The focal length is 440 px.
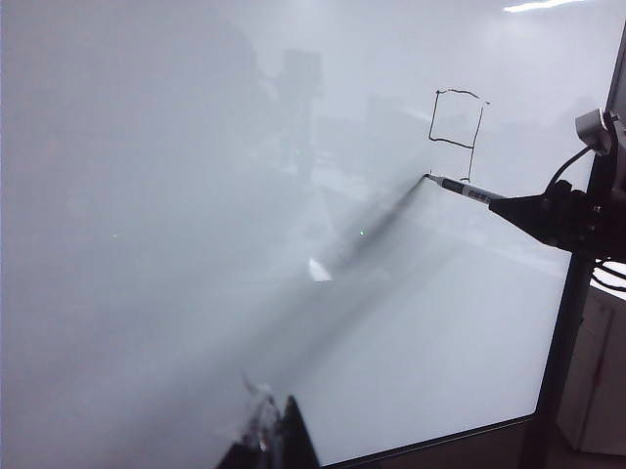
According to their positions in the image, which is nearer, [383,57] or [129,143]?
[129,143]

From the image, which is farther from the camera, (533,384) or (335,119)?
(533,384)

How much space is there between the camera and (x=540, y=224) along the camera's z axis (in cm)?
41.4

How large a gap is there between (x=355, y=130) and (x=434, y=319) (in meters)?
0.300

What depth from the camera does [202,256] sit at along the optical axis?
1.521 ft

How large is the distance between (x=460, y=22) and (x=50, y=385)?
0.575 metres

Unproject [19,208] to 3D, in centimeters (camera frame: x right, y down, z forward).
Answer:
(-26.0, -2.3, 38.3)

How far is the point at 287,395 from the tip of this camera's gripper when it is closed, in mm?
502

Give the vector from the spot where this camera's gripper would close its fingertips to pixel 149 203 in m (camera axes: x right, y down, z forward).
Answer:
(-0.155, -0.068, 0.329)

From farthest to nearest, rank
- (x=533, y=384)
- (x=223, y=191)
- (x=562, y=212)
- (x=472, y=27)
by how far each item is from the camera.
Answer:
(x=533, y=384) > (x=472, y=27) > (x=223, y=191) > (x=562, y=212)

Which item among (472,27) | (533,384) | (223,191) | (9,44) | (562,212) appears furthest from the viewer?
(533,384)

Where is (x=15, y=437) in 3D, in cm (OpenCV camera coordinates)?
(-31.2, 20.6, 45.0)

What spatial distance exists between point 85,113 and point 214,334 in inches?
10.22

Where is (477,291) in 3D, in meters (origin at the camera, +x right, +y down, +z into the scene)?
(0.225, 0.081, 0.641)

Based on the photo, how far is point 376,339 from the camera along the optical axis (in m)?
0.596

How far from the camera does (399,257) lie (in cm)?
56.7

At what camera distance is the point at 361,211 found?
52.2 centimetres

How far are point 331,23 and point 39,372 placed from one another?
0.446 m

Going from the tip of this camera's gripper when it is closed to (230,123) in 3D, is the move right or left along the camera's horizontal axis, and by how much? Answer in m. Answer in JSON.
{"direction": "left", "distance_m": 0.078}

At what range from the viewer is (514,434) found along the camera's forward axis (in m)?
1.851

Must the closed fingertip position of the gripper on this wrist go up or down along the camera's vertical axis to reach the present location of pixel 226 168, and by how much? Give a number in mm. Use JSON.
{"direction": "up", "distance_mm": 105}

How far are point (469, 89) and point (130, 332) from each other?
466mm

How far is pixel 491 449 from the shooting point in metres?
1.761

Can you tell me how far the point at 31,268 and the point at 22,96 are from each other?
150 millimetres

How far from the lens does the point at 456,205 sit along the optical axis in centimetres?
57.4

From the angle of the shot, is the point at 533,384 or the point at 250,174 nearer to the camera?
the point at 250,174

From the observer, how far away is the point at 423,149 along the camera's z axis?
52.6cm
